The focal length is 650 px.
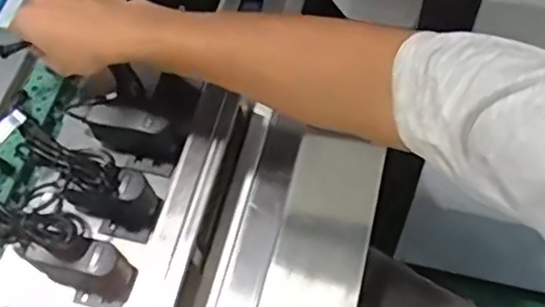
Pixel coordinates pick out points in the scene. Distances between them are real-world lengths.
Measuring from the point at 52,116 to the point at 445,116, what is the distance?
1.229 feet

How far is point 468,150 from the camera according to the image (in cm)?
36.5

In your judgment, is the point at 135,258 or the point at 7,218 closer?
the point at 7,218

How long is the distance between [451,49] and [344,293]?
40.8cm

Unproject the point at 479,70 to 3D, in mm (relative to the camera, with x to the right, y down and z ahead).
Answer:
(115, -46, 361)

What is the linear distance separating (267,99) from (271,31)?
0.167 feet

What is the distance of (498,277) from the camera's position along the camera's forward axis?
1010 mm

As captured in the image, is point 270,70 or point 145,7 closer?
point 270,70

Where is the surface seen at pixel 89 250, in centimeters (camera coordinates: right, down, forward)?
(-13.4, 7.1, 48.8)

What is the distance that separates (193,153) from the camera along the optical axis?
21.53 inches

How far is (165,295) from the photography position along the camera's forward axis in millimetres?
511

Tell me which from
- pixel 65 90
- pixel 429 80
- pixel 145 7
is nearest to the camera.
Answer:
pixel 429 80

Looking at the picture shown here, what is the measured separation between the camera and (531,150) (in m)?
0.324

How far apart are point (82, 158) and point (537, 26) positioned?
0.354 metres

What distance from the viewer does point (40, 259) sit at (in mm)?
492

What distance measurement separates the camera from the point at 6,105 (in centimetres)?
58.6

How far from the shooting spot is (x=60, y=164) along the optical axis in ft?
1.647

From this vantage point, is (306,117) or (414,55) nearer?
(414,55)

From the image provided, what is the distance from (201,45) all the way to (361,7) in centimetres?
16.7

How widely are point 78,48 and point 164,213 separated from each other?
0.149 m

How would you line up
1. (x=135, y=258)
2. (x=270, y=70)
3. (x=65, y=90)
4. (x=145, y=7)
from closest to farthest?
(x=270, y=70) < (x=145, y=7) < (x=135, y=258) < (x=65, y=90)

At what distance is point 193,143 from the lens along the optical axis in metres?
0.547

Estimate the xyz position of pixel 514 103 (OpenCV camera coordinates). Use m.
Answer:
(0.125, -0.026, 0.334)
